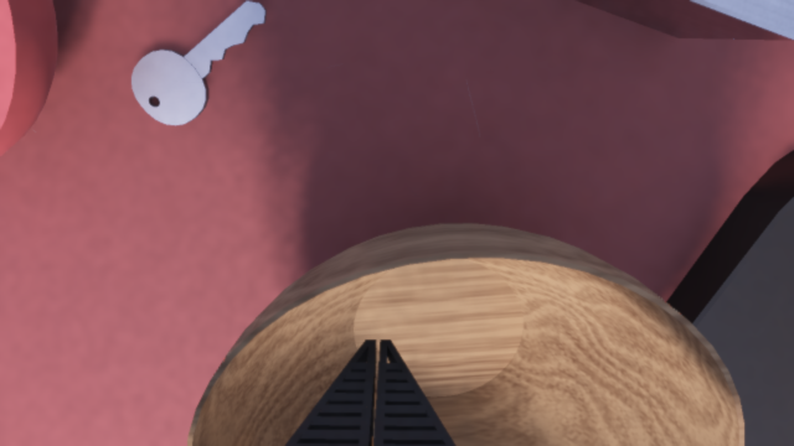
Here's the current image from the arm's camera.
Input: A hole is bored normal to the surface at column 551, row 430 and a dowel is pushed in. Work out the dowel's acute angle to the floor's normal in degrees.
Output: 56 deg
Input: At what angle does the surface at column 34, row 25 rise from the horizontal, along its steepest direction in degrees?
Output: 85 deg
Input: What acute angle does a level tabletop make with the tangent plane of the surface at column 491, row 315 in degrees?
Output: 0 deg
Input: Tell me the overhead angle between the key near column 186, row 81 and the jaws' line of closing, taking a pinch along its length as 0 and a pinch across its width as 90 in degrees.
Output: 45 deg
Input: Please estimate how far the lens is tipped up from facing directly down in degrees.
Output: 23 deg
